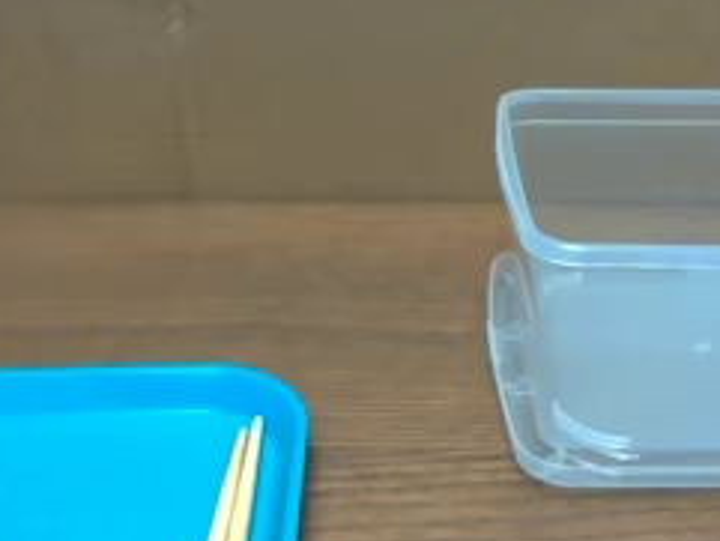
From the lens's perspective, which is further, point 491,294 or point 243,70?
point 243,70

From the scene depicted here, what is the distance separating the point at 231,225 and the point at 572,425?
29.3cm

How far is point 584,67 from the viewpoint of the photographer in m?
0.586

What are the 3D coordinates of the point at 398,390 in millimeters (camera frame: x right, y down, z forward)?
(19, 55, 449)

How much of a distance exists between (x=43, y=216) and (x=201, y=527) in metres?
0.329

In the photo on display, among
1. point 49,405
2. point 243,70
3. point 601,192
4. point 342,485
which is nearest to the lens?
point 342,485

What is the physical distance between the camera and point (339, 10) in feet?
1.912

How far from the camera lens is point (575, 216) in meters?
0.511

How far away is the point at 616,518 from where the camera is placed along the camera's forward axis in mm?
367

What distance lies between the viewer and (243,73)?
60.8 centimetres

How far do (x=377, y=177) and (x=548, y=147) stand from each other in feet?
0.553

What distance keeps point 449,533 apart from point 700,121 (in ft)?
0.821

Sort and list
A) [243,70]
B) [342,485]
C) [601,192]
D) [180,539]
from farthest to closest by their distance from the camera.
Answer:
1. [243,70]
2. [601,192]
3. [342,485]
4. [180,539]

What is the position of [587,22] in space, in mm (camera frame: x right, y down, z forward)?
(138, -150, 572)

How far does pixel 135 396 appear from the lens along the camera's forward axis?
1.440 ft

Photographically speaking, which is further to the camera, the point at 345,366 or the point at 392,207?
the point at 392,207

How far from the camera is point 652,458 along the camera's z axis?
384mm

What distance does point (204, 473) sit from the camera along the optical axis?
397mm

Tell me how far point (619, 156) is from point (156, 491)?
0.277 meters

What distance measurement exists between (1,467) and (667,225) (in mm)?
344

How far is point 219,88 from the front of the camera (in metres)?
0.614

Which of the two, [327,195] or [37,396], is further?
[327,195]

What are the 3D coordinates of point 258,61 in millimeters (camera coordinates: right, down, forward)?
(-61, -130, 603)
